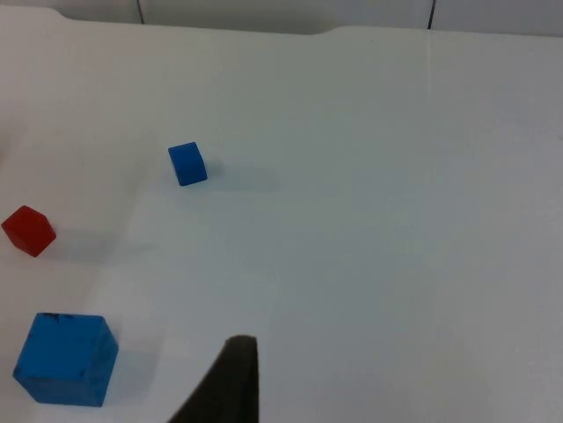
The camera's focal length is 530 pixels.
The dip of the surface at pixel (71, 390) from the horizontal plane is 89°.
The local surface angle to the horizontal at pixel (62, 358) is 0°.
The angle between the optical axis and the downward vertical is 42°.
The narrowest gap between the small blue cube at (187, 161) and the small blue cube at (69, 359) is 7.0 in.
